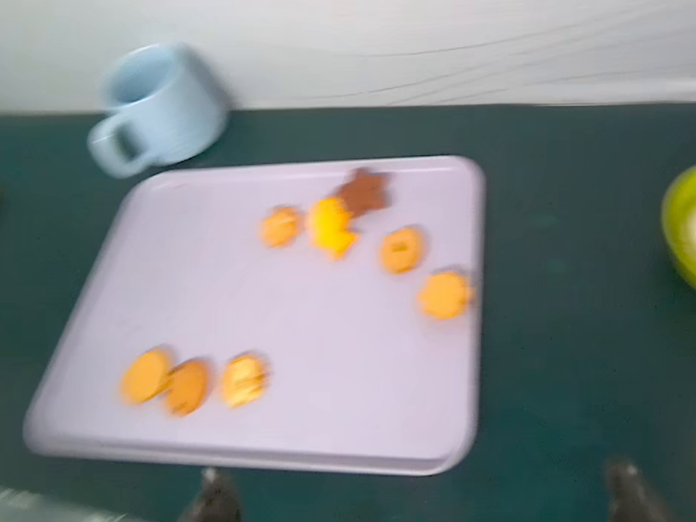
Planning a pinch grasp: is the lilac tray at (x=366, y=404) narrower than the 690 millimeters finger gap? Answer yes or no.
Yes
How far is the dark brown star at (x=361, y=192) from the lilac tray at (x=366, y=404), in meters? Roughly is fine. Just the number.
0.19
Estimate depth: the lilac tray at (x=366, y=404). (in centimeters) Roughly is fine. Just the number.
40
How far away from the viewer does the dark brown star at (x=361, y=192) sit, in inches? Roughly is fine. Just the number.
20
